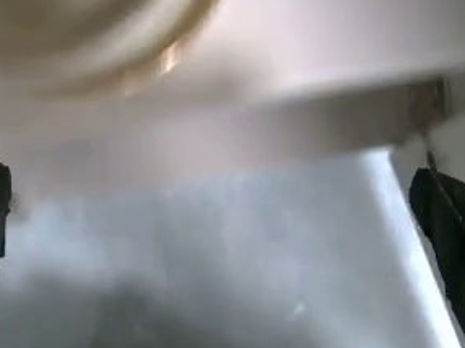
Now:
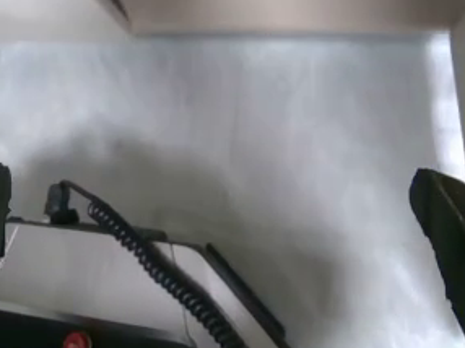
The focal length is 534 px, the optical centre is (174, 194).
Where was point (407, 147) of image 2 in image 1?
[367, 262]
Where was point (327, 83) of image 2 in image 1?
[264, 211]
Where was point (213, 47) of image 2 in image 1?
[126, 195]
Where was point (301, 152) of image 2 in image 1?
[254, 290]
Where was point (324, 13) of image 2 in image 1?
[248, 162]
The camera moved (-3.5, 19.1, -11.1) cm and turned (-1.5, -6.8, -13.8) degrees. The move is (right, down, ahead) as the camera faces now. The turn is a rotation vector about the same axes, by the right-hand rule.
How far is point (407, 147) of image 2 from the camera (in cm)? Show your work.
Same point in image 1: (367, 262)
Lens distortion: small
With the camera's turn undone = (367, 262) rotated by (1.5, 6.8, 13.8) degrees = (419, 305)
Parallax in y = 305 - 147 = 158 px
Pixels from centre = 305 - 194 = 111 px
Depth = (focal length × move down - pixels from centre × move ahead) / parallax = (534 × 19.1 - 111 × (-11.1)) / 158 = (10199.4 - (-1232.1)) / 158 = 11431.5 / 158 = 72.4 cm
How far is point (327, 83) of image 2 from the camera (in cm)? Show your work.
Same point in image 1: (264, 211)
Lens distortion: small
With the camera's turn undone = (264, 211) rotated by (1.5, 6.8, 13.8) degrees = (325, 227)
Parallax in y = 227 - 83 = 144 px
Pixels from centre = 227 - 194 = 33 px
Depth = (focal length × move down - pixels from centre × move ahead) / parallax = (534 × 19.1 - 33 × (-11.1)) / 144 = (10199.4 - (-366.3)) / 144 = 10565.7 / 144 = 73.4 cm
